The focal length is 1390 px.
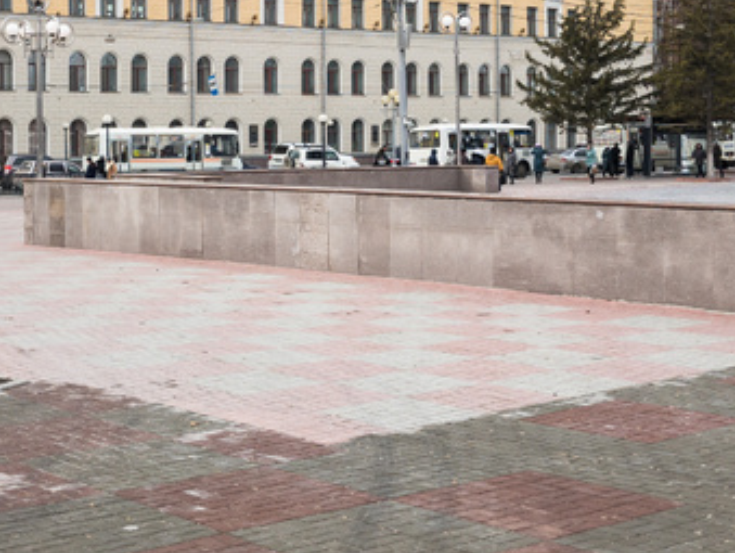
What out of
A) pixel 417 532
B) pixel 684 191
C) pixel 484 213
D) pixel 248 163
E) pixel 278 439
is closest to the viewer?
pixel 417 532

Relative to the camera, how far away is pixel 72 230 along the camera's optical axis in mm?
24649

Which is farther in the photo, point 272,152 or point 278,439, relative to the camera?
point 272,152

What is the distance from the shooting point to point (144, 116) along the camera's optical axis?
232ft

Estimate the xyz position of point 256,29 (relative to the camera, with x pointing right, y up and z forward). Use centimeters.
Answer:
(-606, 1357, 7535)

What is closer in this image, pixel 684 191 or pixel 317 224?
pixel 317 224

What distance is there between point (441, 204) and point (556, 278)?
2087 millimetres

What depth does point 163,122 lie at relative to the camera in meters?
71.5

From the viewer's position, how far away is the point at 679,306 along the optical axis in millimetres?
15303

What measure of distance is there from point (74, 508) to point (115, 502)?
9.0 inches

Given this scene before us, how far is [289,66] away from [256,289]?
6051cm

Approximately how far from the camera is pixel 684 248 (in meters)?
15.2

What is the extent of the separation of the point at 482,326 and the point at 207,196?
342 inches

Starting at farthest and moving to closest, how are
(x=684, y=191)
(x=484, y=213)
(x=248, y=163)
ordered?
(x=248, y=163) > (x=684, y=191) > (x=484, y=213)

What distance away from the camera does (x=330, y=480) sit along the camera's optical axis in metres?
7.79

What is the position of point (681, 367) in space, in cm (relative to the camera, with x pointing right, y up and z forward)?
(252, -72, 1157)

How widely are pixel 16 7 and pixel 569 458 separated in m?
62.6

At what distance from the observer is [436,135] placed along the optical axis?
71092mm

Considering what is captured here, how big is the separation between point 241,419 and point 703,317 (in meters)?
6.71

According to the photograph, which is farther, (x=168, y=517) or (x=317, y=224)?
(x=317, y=224)

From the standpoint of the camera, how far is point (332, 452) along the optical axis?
8481 mm

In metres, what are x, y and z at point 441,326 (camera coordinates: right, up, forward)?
(0.73, -0.49, 14.11)

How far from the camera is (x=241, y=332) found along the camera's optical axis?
13665mm
